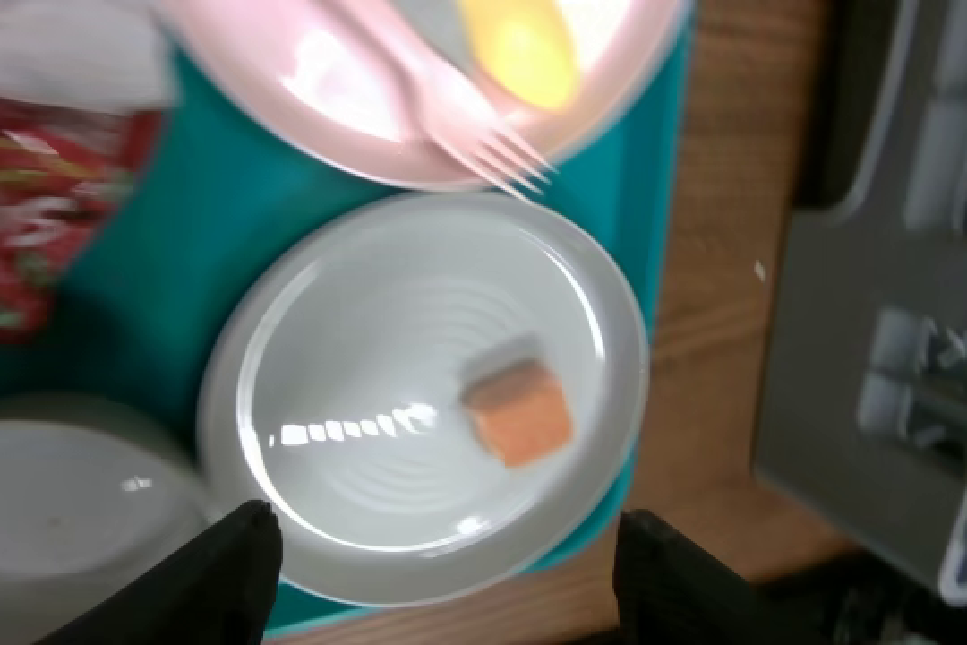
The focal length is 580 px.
Would someone who claims the pink plate seen at (287, 60) lies left of the image centre be mistaken? Answer: No.
The pink plate seen at (287, 60) would end up on which side, right or left, if the picture were turned through 360°? Answer: Left.
